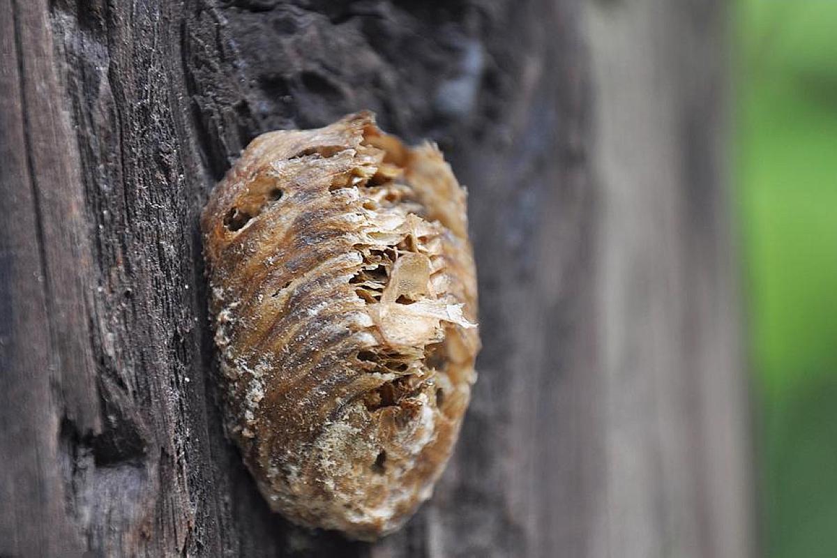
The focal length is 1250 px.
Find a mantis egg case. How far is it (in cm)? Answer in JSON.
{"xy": [342, 319], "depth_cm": 7.2}
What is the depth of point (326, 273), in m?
0.072
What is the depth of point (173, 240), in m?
0.072
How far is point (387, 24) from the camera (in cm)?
8.7
